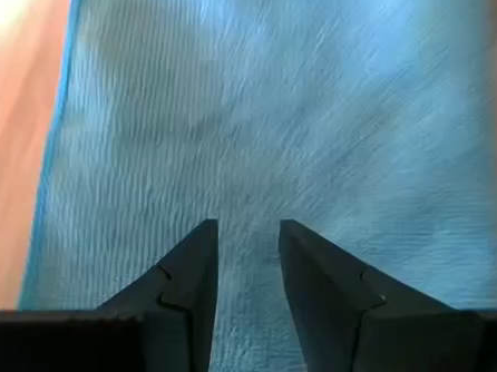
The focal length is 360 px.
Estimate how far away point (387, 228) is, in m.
0.116
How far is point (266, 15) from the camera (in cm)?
13.1
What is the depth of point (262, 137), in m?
0.127
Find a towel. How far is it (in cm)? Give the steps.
Pixel: (276, 95)
Edge pixels: (41, 171), (495, 171)
Size in pixels = 495 - 41 = 454 px
Actual size: about 15.9 cm
Distance from the camera = focal length * actual size / size in pixels = 360 * 15.9 / 454 = 12.6 cm
